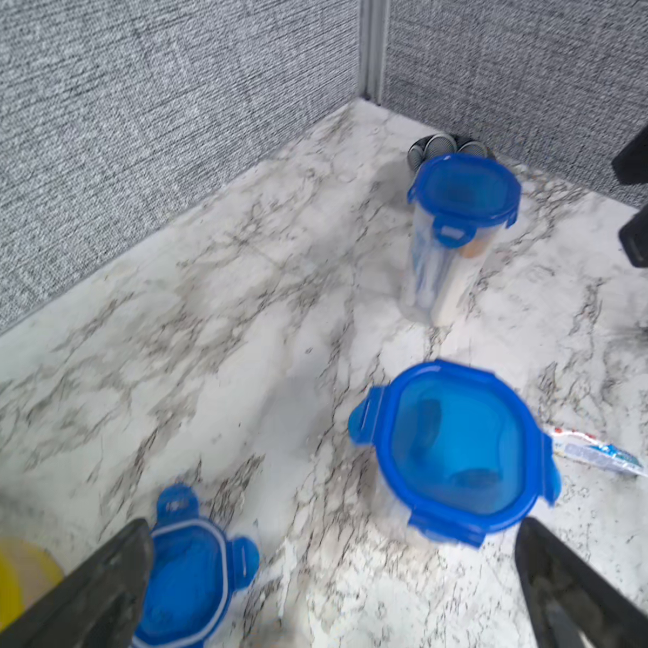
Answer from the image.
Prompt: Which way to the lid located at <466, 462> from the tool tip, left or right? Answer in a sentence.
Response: Horizontally, the lid located at <466, 462> is offset from the gripper to the right.

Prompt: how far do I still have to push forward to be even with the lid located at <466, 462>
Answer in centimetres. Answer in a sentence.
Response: The forward distance from the fingertips along the gripper's axis to the lid located at <466, 462> is 7.1 cm.

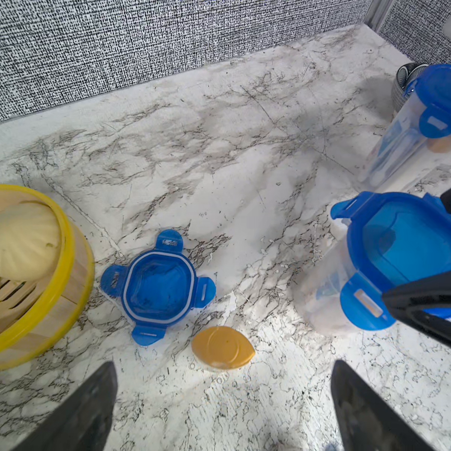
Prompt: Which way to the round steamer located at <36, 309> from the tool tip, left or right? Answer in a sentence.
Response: Horizontally, the round steamer located at <36, 309> is offset from the gripper to the left.

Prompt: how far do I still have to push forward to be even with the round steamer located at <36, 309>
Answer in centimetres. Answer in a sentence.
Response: The forward distance from the fingertips along the gripper's axis to the round steamer located at <36, 309> is 9.7 cm.

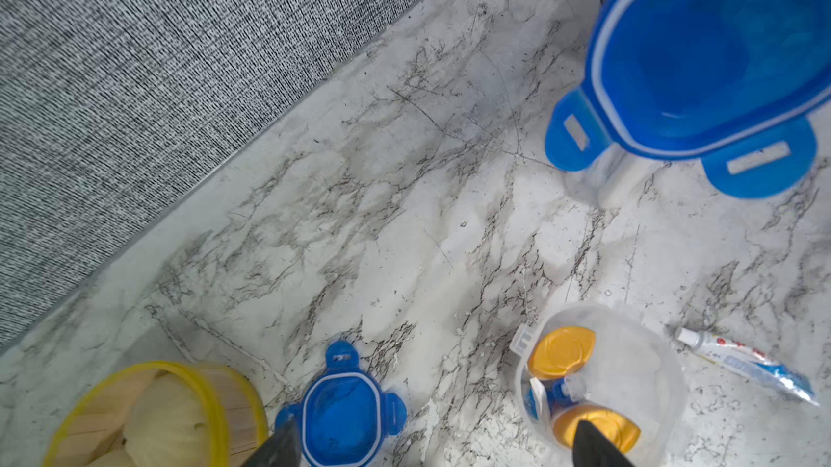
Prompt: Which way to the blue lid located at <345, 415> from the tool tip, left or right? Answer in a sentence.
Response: Horizontally, the blue lid located at <345, 415> is offset from the gripper to the left.

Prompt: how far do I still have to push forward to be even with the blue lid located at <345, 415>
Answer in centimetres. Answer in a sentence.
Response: The forward distance from the fingertips along the gripper's axis to the blue lid located at <345, 415> is 14.2 cm.

